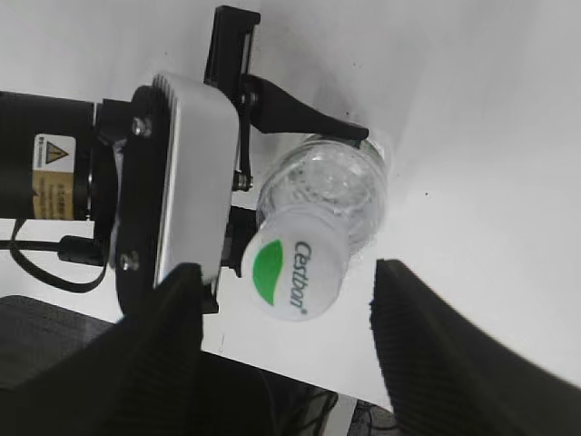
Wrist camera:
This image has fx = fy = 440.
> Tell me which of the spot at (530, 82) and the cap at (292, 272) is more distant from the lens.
The spot at (530, 82), by depth.
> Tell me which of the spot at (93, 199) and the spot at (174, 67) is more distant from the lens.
The spot at (174, 67), by depth.
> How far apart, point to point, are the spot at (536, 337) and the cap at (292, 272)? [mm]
Just about 250 mm.
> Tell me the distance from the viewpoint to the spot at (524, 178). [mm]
Depth: 281 mm.
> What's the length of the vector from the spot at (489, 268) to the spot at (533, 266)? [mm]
My estimate is 26 mm.
